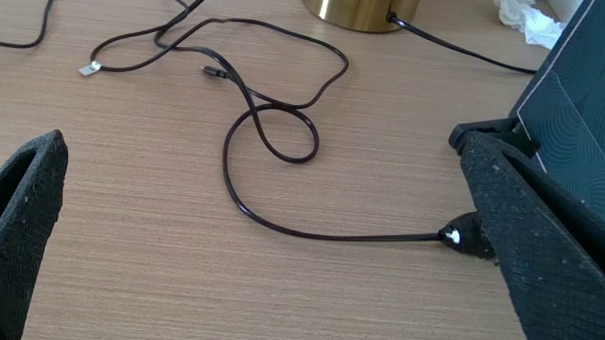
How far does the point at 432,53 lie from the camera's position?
510 mm

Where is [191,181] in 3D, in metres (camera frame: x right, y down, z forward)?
(-0.077, 0.008, 0.351)

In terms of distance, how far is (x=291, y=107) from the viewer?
41.4 centimetres

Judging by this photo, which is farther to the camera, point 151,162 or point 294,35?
point 294,35

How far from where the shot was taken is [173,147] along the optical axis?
368 mm

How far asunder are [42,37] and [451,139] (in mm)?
350

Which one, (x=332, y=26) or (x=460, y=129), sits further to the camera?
(x=332, y=26)

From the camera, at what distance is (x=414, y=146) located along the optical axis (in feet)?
1.38

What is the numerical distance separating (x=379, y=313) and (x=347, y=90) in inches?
7.98

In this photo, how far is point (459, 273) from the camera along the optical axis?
1.145 ft

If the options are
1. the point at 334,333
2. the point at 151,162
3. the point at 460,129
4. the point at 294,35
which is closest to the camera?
the point at 334,333

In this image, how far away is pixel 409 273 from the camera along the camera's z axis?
1.116 ft

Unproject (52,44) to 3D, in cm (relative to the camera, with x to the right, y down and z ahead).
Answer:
(-21.3, -10.8, 41.4)

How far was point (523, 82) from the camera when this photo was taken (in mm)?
504

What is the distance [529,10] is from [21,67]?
0.49 meters

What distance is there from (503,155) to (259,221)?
23.9 centimetres

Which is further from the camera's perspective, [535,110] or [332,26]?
[332,26]

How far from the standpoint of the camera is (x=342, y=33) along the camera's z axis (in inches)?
19.83

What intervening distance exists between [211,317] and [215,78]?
213 millimetres

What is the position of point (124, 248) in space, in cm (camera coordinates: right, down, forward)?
(-10.9, 4.9, 30.5)

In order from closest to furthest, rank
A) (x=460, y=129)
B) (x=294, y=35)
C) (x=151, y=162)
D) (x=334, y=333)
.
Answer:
(x=334, y=333) → (x=151, y=162) → (x=460, y=129) → (x=294, y=35)

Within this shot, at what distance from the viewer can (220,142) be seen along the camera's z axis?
0.38 m

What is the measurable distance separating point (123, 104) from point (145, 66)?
0.04m
